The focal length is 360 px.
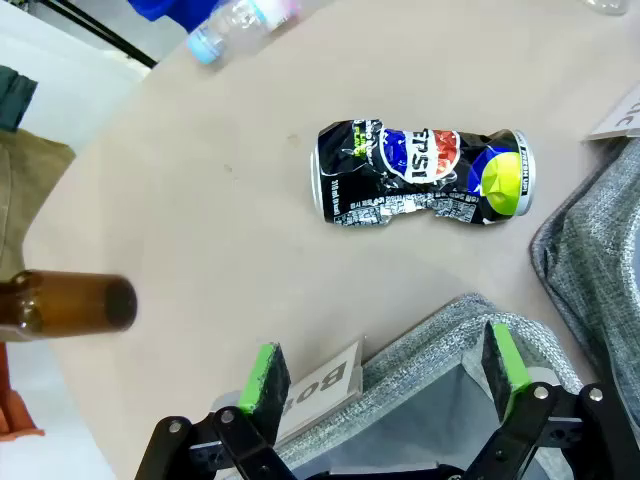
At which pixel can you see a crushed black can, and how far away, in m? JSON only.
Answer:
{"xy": [421, 175], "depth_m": 0.198}

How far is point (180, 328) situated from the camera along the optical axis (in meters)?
0.29

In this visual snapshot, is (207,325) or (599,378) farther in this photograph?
(207,325)

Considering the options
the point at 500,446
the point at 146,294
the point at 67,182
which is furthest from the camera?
the point at 67,182

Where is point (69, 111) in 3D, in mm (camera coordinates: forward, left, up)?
(975, 866, 463)

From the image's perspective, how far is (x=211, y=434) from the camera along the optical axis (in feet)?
0.31

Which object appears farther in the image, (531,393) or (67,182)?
(67,182)

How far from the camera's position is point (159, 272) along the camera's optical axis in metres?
0.30

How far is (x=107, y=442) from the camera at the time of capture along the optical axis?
30.6cm

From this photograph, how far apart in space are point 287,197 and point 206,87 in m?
0.14

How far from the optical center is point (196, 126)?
0.988 ft

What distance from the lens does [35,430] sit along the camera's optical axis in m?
0.47

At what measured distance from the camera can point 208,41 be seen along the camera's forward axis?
10.48 inches

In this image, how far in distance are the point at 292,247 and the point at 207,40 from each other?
19.3 cm

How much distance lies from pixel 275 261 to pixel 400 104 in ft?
0.49

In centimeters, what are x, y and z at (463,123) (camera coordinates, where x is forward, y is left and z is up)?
(23.9, -10.3, 8.8)

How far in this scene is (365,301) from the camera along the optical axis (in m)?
0.25

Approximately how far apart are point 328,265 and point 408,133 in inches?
4.21
